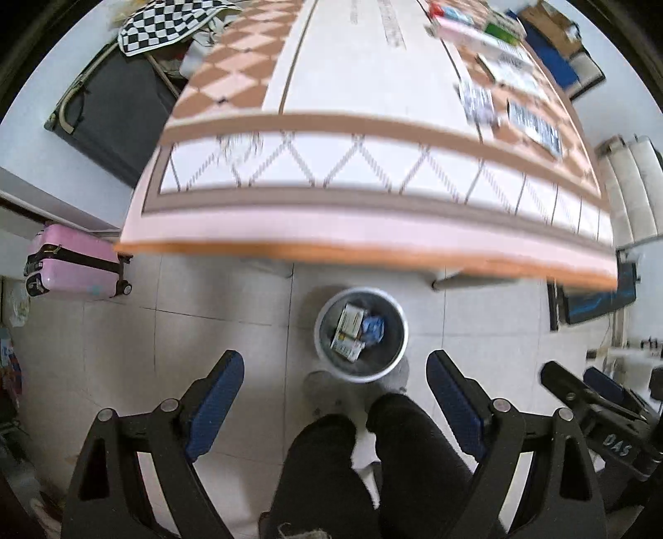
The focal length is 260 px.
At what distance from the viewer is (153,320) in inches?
33.09

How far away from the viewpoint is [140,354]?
2.685ft

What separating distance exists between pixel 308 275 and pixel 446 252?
71.2 centimetres

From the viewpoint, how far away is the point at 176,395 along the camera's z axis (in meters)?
0.81

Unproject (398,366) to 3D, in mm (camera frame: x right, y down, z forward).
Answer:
(239, 303, 854)

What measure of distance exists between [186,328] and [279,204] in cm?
85.4

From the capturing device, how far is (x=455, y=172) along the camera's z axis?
208 millimetres

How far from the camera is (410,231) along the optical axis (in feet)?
0.66

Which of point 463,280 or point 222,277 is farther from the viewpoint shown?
point 222,277

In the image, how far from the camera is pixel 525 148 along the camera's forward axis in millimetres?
217

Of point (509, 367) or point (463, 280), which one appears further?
point (509, 367)

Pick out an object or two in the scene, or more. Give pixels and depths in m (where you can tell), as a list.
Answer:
- pink suitcase (76, 261)
- crumpled blue wrapper (373, 326): 0.753 m
- worktop (373, 224): 0.200 m
- dark printed sachet (534, 126)

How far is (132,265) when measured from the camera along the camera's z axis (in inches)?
34.19

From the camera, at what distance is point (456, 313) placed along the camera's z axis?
2.938ft

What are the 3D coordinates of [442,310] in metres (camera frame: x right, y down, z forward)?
(0.418, 0.110, 0.895)

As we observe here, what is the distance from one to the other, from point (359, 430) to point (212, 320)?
66.0cm

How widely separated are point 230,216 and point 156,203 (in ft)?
0.29

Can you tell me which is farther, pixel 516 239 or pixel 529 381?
pixel 529 381
